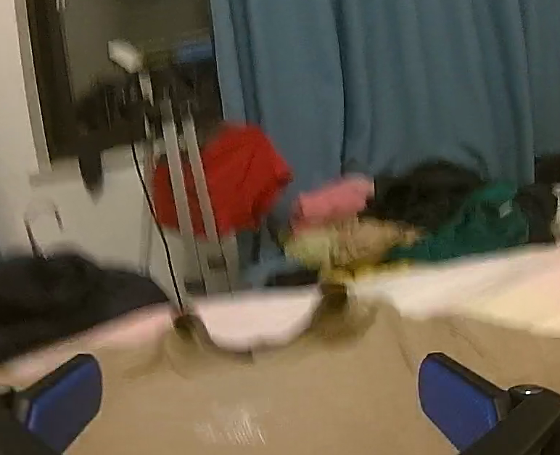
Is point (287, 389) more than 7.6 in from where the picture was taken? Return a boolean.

true

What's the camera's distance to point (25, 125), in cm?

Looks like 185.2 cm.

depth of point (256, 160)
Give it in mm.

Maybe 1273 mm.

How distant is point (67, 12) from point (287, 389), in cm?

My estimate is 189.2 cm.

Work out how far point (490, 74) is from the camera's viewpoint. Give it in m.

Somewhere near 1.626 m.

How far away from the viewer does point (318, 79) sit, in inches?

Depth: 61.4 in.

